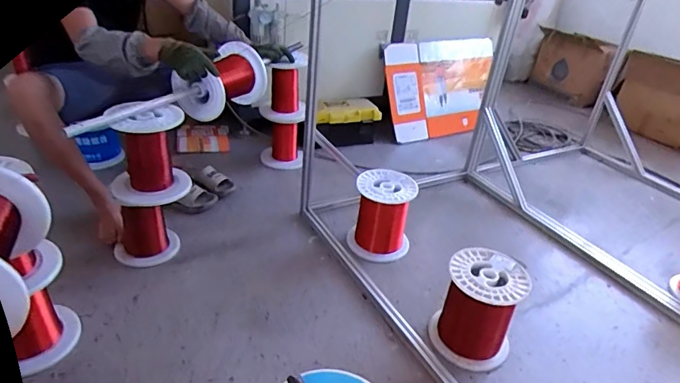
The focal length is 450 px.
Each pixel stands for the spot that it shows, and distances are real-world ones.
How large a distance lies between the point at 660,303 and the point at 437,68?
4.559 feet

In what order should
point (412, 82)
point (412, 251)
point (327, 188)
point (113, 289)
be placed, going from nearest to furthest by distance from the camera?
point (113, 289), point (412, 251), point (327, 188), point (412, 82)

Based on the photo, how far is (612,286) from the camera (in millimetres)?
1453

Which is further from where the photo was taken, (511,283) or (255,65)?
(255,65)

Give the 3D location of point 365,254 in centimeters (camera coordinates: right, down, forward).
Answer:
(8.2, 20.7, 146.6)

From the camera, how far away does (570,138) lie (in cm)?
234.3

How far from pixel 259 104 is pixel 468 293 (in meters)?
1.212

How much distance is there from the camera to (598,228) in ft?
5.759

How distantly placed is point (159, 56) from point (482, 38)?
1632 mm

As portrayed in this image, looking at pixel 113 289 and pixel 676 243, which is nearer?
pixel 113 289

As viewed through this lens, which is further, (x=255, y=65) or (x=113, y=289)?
(x=255, y=65)

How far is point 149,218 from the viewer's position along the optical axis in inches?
54.58

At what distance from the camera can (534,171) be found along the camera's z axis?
2.066 m

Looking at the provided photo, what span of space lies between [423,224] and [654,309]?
785 millimetres

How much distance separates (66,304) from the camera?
1.207 m

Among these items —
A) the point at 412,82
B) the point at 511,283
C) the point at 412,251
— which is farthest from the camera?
the point at 412,82

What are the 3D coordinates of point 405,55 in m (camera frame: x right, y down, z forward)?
(0.320, -0.664, 2.194)

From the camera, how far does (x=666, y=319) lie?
53.37 inches

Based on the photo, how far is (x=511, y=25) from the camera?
65.90 inches

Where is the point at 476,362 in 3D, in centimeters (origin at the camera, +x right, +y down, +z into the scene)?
(34.6, 43.5, 114.3)

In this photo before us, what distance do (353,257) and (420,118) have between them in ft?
3.584

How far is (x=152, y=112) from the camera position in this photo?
1.234 meters

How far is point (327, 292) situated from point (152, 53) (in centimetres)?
87.2
